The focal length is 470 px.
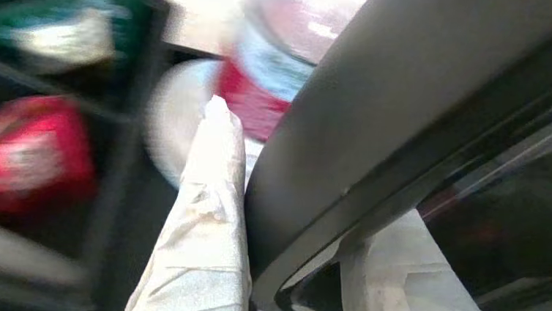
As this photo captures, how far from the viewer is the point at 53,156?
200 millimetres

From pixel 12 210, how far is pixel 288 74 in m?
0.14

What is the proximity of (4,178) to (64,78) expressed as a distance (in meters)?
0.06

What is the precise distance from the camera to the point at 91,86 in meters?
0.23

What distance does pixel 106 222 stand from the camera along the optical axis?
0.19 m

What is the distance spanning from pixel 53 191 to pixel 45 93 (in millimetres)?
48

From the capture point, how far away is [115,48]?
0.748 ft

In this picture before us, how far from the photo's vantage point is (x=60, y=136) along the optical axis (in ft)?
0.64

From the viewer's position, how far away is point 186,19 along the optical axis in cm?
31.9

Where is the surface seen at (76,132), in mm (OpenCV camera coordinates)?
(-90, -10, 206)

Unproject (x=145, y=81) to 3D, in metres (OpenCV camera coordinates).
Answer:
(-0.063, -0.036, 0.223)

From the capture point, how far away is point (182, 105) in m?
0.27

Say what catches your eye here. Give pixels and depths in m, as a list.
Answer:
- white coaster (171,122): 0.260 m

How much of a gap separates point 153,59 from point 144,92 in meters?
0.02

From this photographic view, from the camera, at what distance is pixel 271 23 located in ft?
0.61
